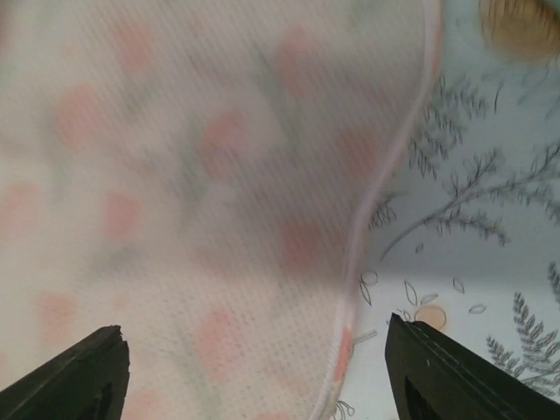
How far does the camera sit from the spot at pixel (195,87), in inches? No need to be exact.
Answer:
6 in.
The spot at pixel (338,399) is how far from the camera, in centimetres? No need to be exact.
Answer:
16 cm.
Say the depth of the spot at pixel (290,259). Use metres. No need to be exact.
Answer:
0.16 m.
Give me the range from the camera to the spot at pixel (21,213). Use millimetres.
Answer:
158 mm.
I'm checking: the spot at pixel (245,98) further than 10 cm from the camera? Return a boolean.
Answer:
True
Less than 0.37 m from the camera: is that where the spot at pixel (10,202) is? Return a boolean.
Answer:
True
